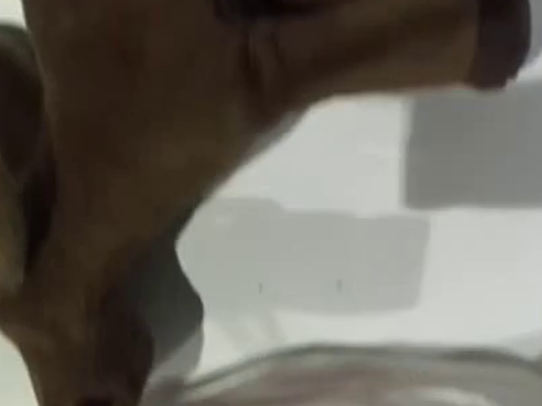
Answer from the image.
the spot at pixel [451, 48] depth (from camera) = 9.8 inches.
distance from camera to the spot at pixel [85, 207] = 10.1 inches.
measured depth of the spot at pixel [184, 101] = 9.5 inches.
